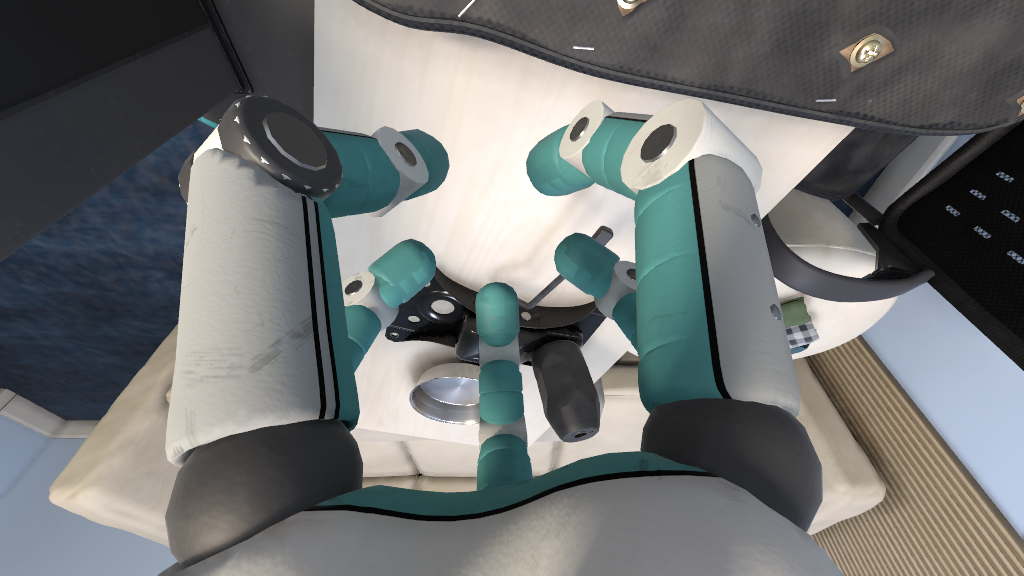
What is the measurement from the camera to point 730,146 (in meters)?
0.06

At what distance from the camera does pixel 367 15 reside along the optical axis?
0.891 ft

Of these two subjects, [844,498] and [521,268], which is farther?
[844,498]

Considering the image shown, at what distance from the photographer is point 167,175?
109.9cm

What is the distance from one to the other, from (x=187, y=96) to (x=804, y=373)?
170.5 cm

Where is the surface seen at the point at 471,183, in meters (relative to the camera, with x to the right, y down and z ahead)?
(-0.039, -0.100, 0.367)

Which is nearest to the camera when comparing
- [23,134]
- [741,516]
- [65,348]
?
[741,516]

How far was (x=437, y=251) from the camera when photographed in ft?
1.40

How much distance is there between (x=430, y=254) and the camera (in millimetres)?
141

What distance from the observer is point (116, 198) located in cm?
115.3

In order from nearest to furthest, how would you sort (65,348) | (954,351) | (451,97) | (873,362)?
(451,97), (954,351), (873,362), (65,348)

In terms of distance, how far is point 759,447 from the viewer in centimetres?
3.9

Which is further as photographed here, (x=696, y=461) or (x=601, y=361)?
(x=601, y=361)

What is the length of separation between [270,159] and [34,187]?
553mm

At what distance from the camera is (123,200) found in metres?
1.16

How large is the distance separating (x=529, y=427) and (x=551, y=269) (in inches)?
16.55

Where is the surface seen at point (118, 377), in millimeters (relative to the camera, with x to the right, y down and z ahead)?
(-1919, 437, 1876)

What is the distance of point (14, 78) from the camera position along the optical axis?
367mm

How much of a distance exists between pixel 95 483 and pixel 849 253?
196.8 cm

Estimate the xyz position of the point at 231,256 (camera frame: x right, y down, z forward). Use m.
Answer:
(-0.035, -0.004, 0.048)

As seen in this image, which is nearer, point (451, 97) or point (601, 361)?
point (451, 97)

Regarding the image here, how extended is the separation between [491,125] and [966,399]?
1.29 meters

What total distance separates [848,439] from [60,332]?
115.56 inches
